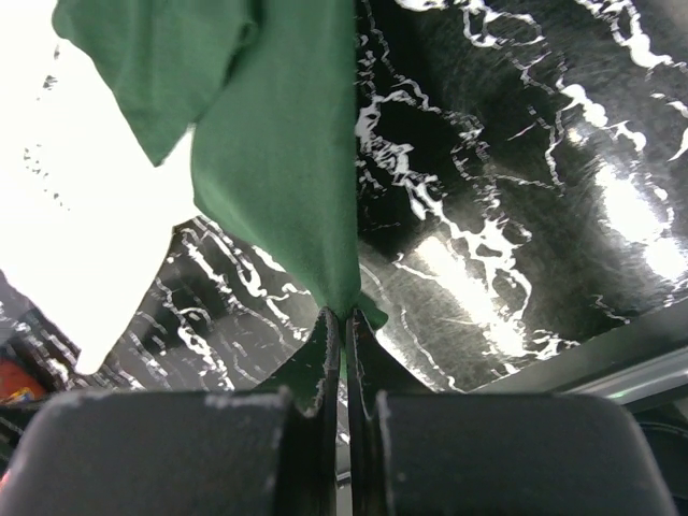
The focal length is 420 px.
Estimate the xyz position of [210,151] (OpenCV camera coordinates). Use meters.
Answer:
(-0.111, -0.090, 0.338)

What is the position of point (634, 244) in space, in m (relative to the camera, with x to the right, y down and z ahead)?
(0.170, -0.011, 0.247)

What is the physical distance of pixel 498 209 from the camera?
0.271 meters

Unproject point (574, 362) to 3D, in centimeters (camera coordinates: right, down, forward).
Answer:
(15.8, 7.0, 29.2)

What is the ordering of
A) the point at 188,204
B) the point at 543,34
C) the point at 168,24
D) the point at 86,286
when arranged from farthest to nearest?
the point at 86,286 → the point at 188,204 → the point at 168,24 → the point at 543,34

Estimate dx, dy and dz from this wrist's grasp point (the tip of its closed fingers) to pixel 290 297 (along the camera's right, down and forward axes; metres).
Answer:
(-0.049, 0.011, 0.226)

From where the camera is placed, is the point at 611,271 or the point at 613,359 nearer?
the point at 611,271

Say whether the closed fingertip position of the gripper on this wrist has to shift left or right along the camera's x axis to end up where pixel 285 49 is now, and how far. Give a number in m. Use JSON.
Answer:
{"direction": "left", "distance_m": 0.041}

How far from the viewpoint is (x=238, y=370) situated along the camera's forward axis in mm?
447

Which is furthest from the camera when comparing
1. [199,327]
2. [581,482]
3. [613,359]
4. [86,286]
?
[86,286]

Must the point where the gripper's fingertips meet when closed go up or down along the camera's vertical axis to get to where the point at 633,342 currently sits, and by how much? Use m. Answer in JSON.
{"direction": "down", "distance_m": 0.032}

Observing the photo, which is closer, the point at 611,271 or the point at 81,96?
the point at 611,271

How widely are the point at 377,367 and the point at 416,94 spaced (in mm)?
217

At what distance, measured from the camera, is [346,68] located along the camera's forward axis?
0.265 m

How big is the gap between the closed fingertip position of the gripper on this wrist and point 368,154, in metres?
0.172

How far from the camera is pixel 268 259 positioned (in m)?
0.368

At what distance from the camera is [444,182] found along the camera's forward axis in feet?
0.913

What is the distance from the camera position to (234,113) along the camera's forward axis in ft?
1.046

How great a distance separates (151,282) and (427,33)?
360 millimetres

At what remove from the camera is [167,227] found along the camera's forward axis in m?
0.399

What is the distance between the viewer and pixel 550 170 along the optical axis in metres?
0.249

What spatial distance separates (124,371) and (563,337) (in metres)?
0.521

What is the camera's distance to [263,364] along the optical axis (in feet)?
1.403

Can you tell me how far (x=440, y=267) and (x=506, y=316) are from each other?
58 mm

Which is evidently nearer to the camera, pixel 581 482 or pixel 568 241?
pixel 581 482

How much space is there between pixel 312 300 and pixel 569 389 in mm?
210

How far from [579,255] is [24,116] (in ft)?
1.706
